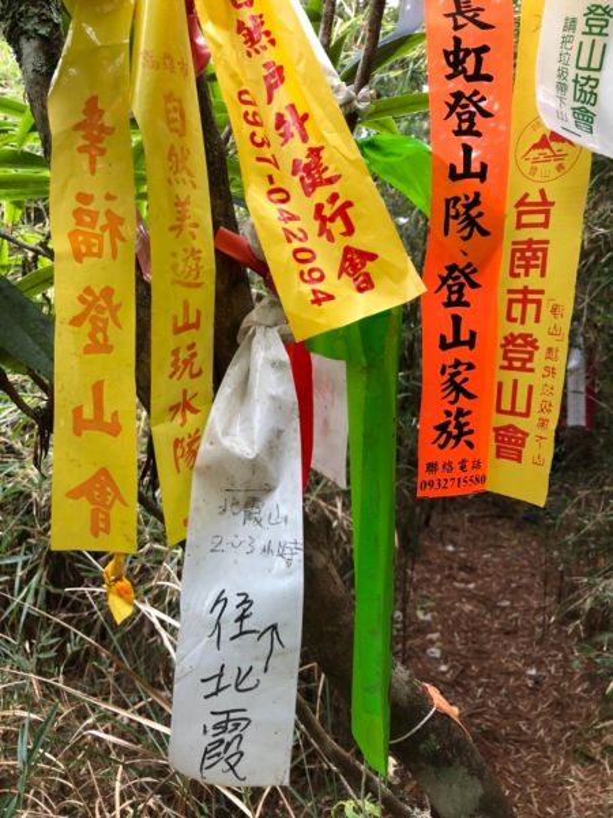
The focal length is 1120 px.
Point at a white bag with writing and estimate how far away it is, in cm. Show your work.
Position in the image: (244, 577)
Edges: (228, 781), (264, 303)
Apparent span = sqrt((264 - 228)^2 + (781 - 303)^2) = 479 px
Physical span ≈ 27.4 cm
Distance = focal length * physical span / apparent span = 1120 * 27.4 / 479 = 64.1 cm
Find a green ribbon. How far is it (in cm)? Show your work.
Position in the image: (369, 513)
Edges: (369, 321), (378, 770)
Apparent span = sqrt((378 - 369)^2 + (770 - 321)^2) = 449 px
Physical span ≈ 28.9 cm
Distance = focal length * physical span / apparent span = 1120 * 28.9 / 449 = 72.1 cm
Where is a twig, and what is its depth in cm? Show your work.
Position in the image: (348, 761)
Edges: (297, 712), (406, 817)
Apparent span = sqrt((406 - 297)^2 + (817 - 712)^2) = 151 px
Physical span ≈ 12.3 cm
Distance = focal length * physical span / apparent span = 1120 * 12.3 / 151 = 91.2 cm
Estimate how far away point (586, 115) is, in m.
0.66
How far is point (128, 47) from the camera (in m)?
0.62
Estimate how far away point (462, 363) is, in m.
0.70
